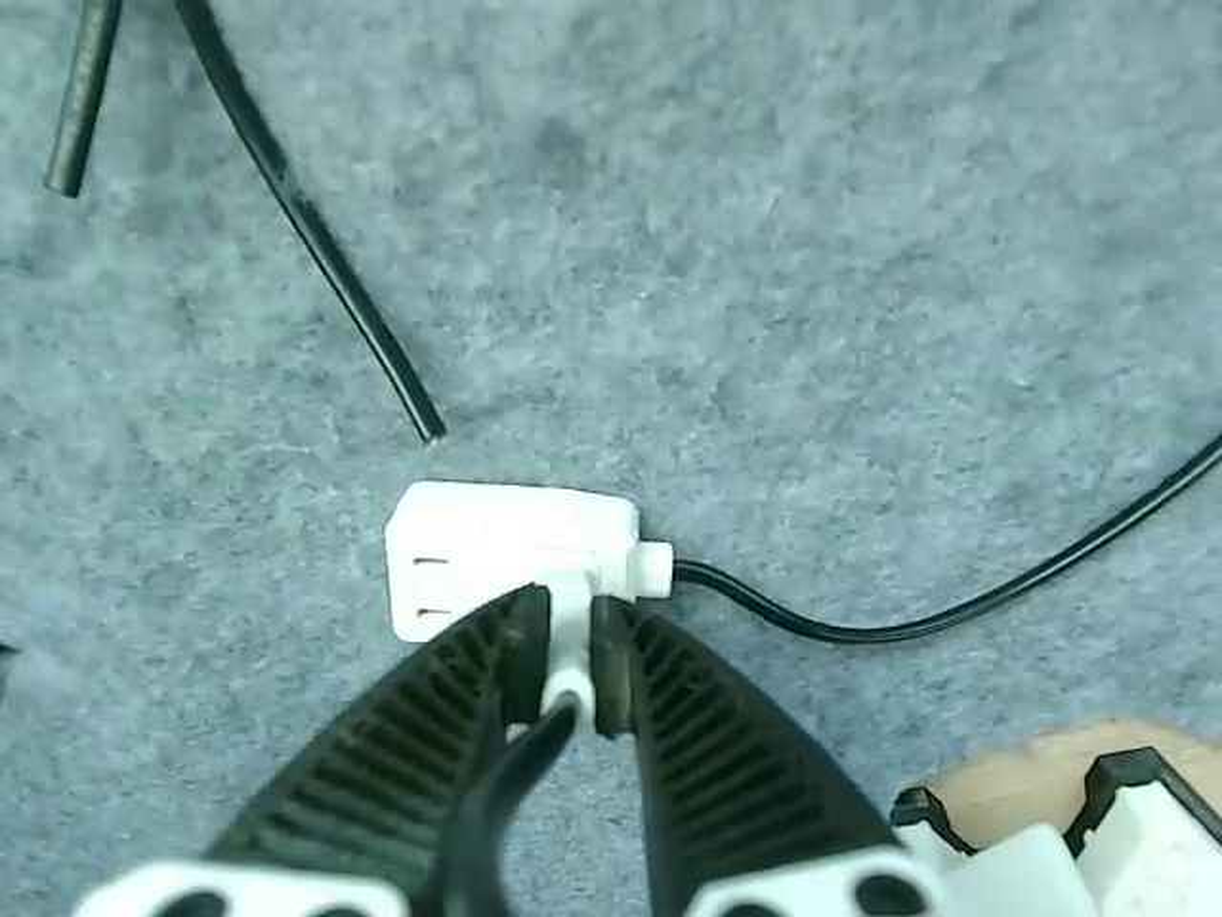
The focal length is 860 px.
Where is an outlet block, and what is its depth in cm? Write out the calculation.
Pixel: (501, 543)
Opposite edges: (389, 567), (638, 521)
Size in the image = sqrt((638 - 389)**2 + (567 - 521)**2) = 253 px
Real size ~ 4.9 cm
Distance = focal length * real size / size in the image = 860 * 4.9 / 253 = 16.7 cm
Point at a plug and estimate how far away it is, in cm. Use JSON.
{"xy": [560, 673], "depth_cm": 12.0}
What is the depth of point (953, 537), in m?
0.181
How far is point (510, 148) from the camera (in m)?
0.153
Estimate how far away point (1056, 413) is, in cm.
17.0
